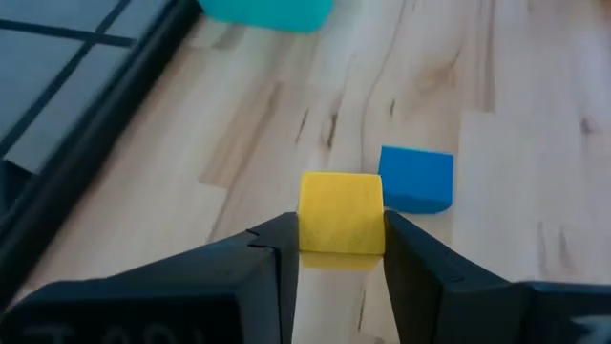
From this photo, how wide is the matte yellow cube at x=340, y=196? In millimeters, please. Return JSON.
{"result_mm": 29}

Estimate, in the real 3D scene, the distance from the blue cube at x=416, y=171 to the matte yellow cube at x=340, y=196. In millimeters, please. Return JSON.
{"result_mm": 71}

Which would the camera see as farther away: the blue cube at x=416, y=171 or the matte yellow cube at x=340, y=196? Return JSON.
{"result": "blue cube"}

